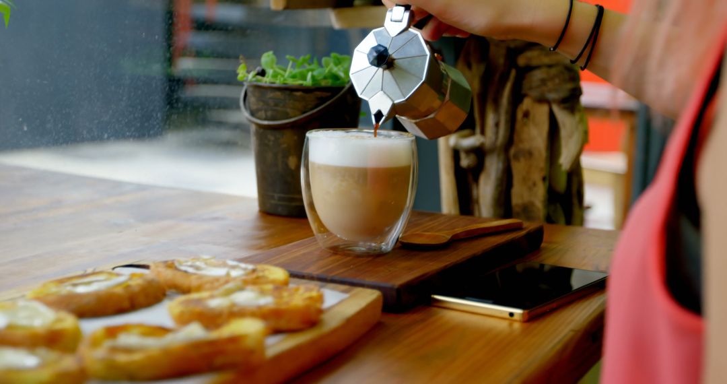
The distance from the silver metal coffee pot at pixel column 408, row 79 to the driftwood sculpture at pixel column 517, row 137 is 17.8 in.
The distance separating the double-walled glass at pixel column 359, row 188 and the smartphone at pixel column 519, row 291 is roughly 5.9 in.
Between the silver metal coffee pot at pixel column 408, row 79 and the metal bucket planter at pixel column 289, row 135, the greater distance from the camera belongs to the metal bucket planter.
